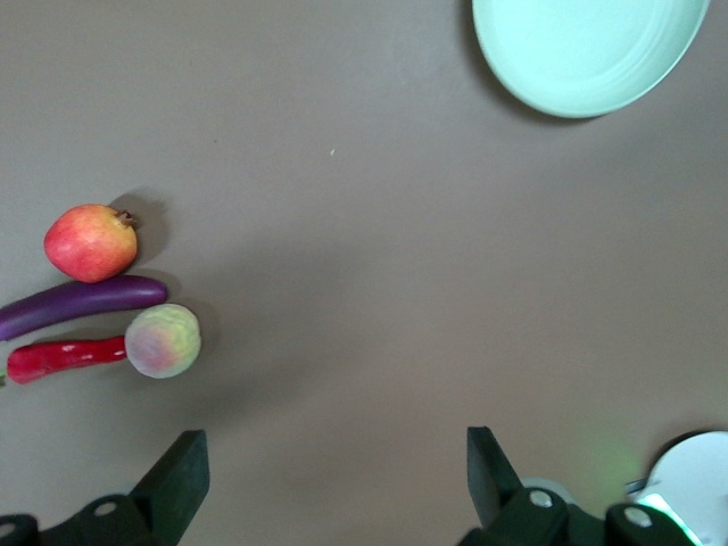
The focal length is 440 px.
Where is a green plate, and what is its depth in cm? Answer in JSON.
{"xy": [572, 57], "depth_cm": 44.0}
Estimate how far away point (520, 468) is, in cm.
57.4
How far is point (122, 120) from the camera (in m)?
0.447
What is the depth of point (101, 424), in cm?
53.6
